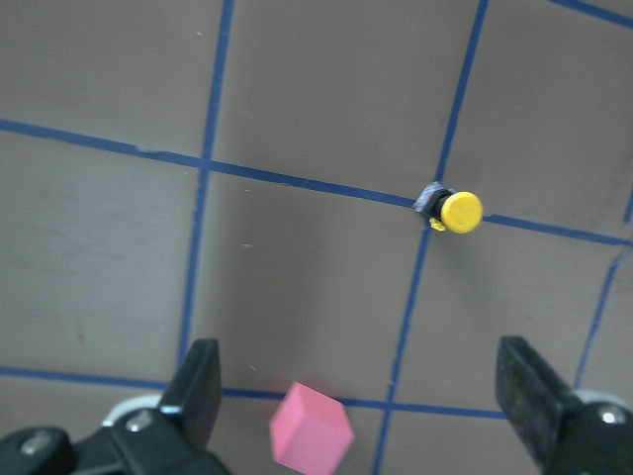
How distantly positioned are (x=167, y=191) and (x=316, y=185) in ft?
0.480

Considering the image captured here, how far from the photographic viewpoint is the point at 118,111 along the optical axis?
0.425 meters

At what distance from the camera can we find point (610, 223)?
0.538 meters

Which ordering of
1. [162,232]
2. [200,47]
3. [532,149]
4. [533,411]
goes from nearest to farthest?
[533,411] < [200,47] < [162,232] < [532,149]

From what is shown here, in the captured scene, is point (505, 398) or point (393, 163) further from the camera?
point (393, 163)

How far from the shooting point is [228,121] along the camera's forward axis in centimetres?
44.3

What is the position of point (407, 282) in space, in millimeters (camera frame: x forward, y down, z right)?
(511, 51, 92)

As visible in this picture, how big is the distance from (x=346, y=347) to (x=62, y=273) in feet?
0.986

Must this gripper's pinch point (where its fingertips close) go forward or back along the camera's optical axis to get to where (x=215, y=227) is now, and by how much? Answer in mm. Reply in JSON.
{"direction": "forward", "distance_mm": 304}

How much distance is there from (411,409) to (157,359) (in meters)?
0.295

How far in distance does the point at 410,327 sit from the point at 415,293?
40 mm

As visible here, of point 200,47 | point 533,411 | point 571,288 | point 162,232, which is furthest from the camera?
point 571,288

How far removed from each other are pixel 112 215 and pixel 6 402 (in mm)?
225

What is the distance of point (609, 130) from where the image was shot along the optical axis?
0.512 m

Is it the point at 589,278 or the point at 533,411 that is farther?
the point at 589,278

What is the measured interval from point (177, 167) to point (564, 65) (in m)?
0.412

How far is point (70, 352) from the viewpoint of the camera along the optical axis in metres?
0.468

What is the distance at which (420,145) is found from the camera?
0.480 meters

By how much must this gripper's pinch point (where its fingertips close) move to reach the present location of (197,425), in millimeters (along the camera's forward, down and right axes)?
(-40, 10, -44)

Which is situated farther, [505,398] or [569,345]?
[569,345]

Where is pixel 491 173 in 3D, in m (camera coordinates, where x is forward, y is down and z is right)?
(0.500, -0.067, 0.180)

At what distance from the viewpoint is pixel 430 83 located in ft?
1.532

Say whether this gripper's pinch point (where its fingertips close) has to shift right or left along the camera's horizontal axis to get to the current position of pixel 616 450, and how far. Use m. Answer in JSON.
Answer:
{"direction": "right", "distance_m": 0.041}

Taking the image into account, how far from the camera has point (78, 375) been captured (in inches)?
18.68

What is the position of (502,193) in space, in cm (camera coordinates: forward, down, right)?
(50.7, -4.7, 19.6)

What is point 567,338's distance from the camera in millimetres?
563

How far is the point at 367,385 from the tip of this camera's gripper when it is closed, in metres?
0.396
